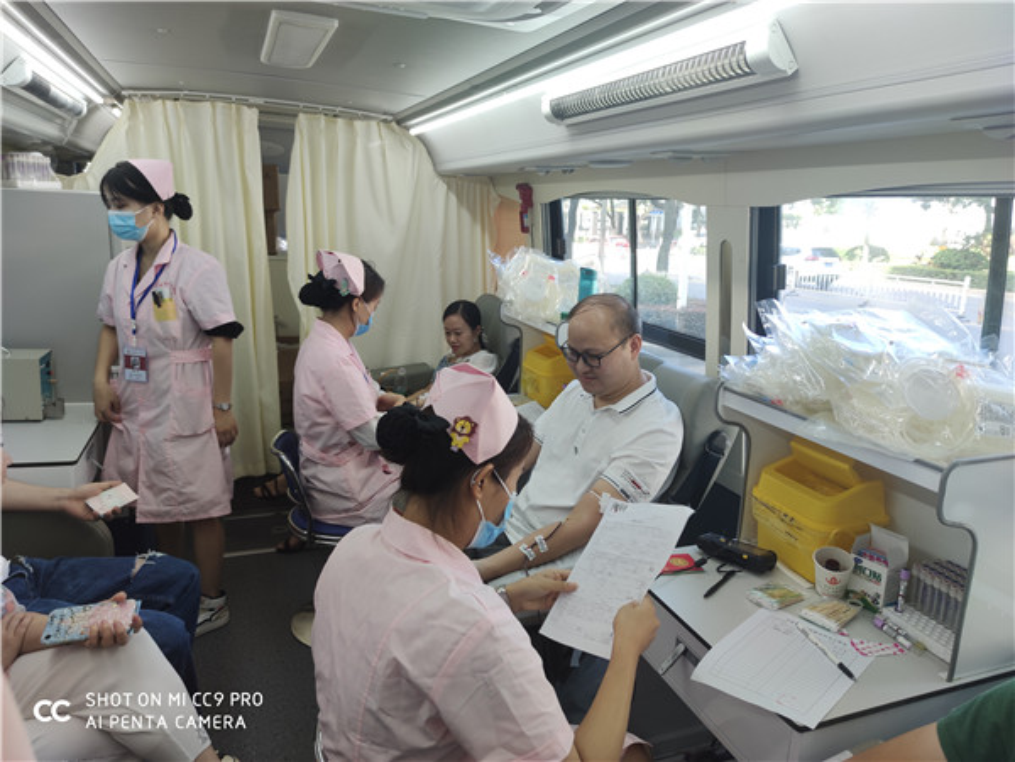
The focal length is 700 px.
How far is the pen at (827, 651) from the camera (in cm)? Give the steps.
Edge pixels: (796, 622), (855, 681)
True span parallel to the image plane ≈ 14.7 cm
Apparent span = √((855 − 796)² + (681 − 622)²) = 83 px
Depth = focal length × true span ÷ apparent span = 700 × 14.7 ÷ 83 = 124.0 cm
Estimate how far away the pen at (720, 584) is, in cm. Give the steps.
Edge pixels: (703, 599), (734, 569)
True span parallel to the image plane ≈ 8.8 cm
Apparent span = √((734 − 703)² + (599 − 569)²) = 43 px
Depth = focal length × true span ÷ apparent span = 700 × 8.8 ÷ 43 = 143.3 cm
